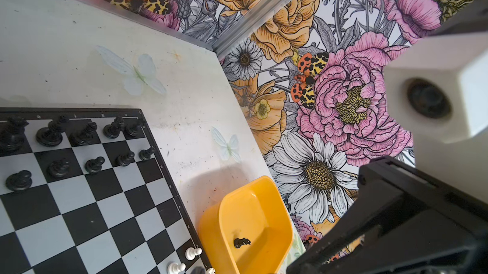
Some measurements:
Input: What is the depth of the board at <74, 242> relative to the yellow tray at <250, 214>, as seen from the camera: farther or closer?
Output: Closer
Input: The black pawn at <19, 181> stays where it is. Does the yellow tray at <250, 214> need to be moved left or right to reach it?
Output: Left
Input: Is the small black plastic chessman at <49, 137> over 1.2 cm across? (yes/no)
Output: Yes
